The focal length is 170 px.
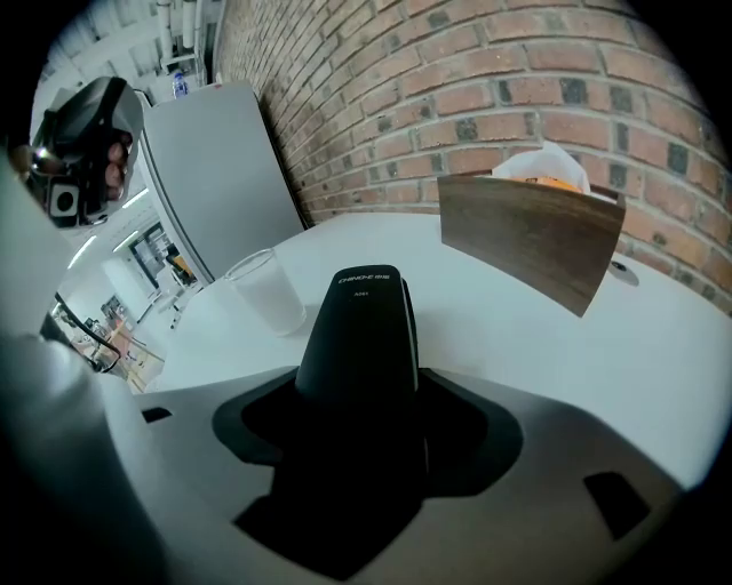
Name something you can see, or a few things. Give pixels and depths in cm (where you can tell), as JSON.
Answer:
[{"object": "wooden box", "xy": [532, 242]}, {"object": "clear plastic cup", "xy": [264, 291]}, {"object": "black telephone", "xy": [359, 327], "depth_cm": 9.1}]

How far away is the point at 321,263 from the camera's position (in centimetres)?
30.3

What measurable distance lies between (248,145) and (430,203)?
0.79m

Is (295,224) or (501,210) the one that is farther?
(295,224)

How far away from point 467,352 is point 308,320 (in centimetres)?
15.8

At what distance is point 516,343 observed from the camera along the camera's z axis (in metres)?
0.11

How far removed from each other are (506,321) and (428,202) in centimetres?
34.3

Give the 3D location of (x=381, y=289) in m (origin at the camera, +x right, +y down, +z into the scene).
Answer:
(0.011, 0.002, 0.107)

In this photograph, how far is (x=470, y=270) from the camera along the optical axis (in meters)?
0.19

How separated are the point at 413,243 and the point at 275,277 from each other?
0.22 m

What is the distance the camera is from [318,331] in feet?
0.30

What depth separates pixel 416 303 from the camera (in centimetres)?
17.1

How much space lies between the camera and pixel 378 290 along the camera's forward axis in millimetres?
106

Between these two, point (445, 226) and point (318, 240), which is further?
point (318, 240)

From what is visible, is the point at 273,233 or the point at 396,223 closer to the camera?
the point at 396,223

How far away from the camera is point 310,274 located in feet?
0.91

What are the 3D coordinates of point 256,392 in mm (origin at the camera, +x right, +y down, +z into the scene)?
(-48, 48, 63)

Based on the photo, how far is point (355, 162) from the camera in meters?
0.46
